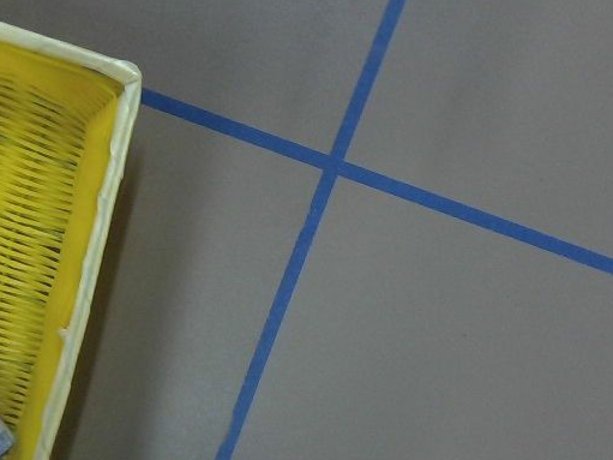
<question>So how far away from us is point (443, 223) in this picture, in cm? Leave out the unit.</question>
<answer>37.3</answer>
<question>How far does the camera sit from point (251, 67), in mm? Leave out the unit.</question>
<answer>353</answer>
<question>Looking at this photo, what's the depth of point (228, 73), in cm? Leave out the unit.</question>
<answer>35.2</answer>
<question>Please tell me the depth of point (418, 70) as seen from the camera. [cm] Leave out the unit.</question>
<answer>36.2</answer>
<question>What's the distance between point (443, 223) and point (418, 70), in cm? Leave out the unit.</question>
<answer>10.1</answer>
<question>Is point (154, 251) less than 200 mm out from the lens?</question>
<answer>No</answer>
